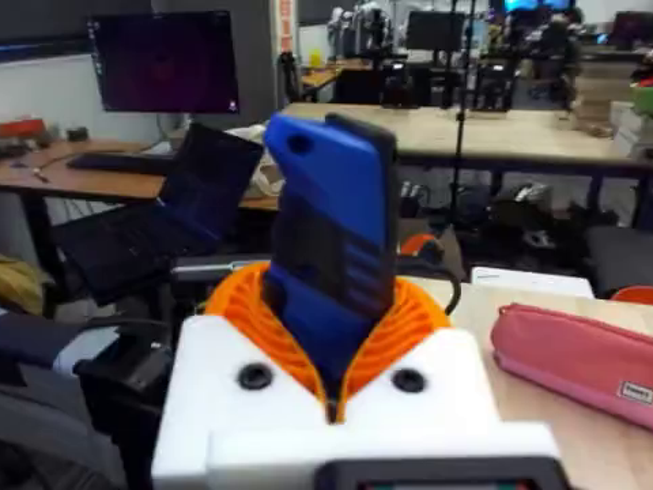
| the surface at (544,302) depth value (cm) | 81.8 |
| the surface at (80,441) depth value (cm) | 38.7 |
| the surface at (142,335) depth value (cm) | 39.0 |
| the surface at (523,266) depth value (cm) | 241.4 |
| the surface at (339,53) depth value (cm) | 449.6 |
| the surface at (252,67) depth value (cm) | 282.1 |
